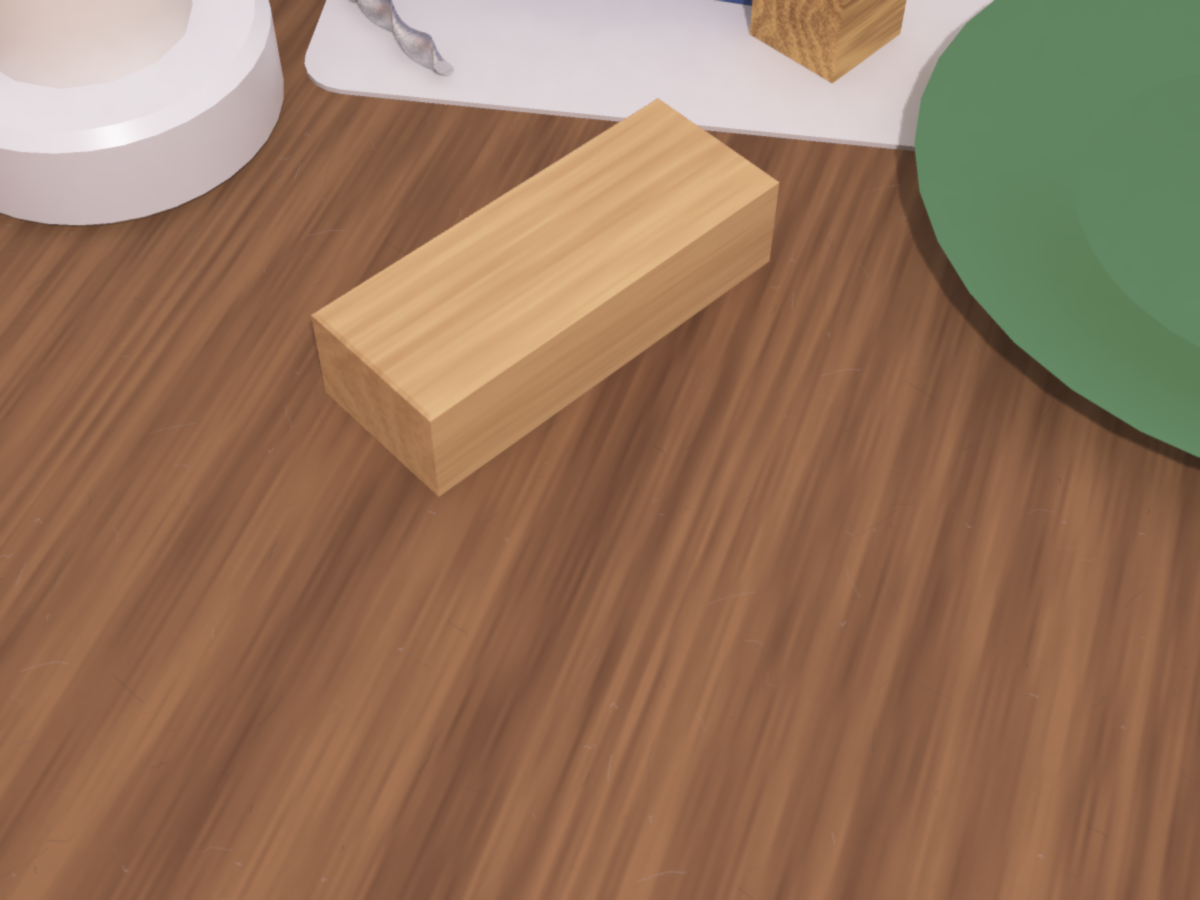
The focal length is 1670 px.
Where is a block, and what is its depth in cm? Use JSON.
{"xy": [544, 292], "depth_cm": 42.0}
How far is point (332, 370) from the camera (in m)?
0.426
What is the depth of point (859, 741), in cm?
37.9
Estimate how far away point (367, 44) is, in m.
0.526
